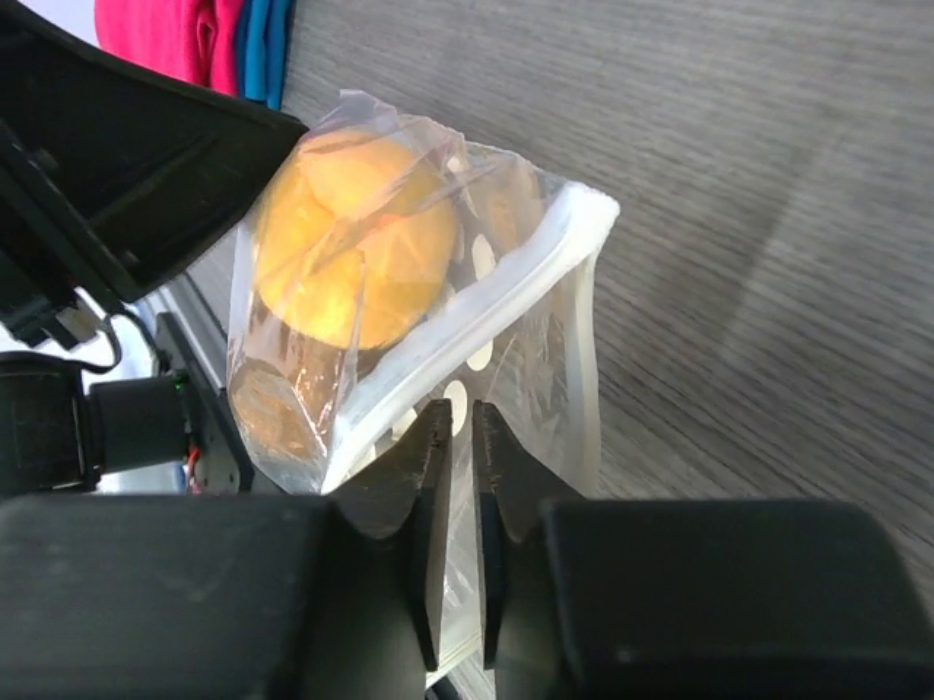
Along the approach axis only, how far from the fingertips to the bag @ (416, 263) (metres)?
Measured along the approach axis, the fingertips are short of the bag @ (416, 263) by 0.016 metres.
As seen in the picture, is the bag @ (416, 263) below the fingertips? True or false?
False.
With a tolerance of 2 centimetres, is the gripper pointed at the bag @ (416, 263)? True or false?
false
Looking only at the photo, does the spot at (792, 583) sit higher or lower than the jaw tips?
In the photo, the spot at (792, 583) appears lower than the jaw tips.
